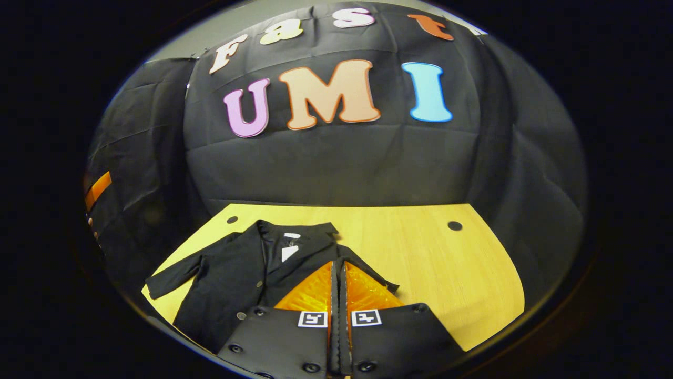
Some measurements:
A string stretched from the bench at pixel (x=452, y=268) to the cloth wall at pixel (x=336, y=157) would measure 22.6 inches.
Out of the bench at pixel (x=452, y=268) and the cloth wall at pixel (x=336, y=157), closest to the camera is the bench.
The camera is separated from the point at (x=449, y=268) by 12.8 inches.
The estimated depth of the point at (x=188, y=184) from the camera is 34.3 inches.
